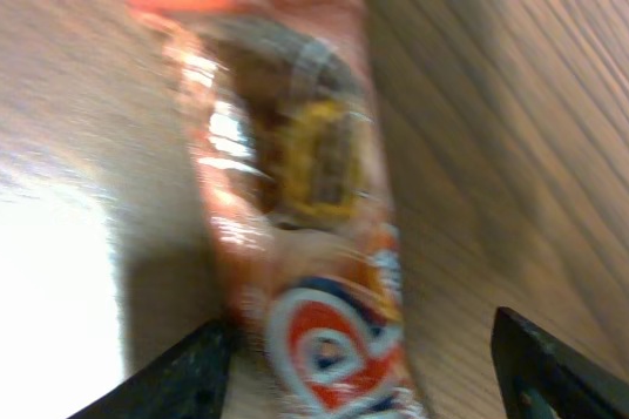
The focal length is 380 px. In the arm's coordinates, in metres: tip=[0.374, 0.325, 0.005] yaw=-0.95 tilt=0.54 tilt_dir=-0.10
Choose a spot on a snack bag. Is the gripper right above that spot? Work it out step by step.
Snack bag: pixel (264, 56)
Going straight down, the gripper lands at: (345, 349)
Error right in the picture ≈ -0.022 m
Error up in the picture ≈ 0.066 m
Picture right, in the arm's axes = (cos(yaw), sin(yaw)) = (cos(-0.95), sin(-0.95)) = (0.582, -0.813)
Picture up, in the arm's axes = (-sin(yaw), cos(yaw)) = (0.813, 0.582)
Move = error right * picture right + error up * picture up = -0.022 * (0.582, -0.813) + 0.066 * (0.813, 0.582) = (0.041, 0.056) m
Target = tip + move = (0.374, 0.325) + (0.041, 0.056) = (0.415, 0.381) m
Length of the move = sqrt(0.041^2 + 0.056^2) = 0.069 m
Lined up (within 0.02 m)? 0.069 >= 0.02, so no
